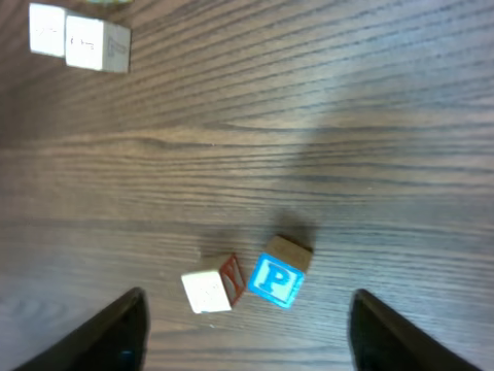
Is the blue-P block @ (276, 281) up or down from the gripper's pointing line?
down

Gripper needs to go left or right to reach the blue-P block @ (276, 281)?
right

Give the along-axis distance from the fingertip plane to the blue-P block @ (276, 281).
about 0.090 meters

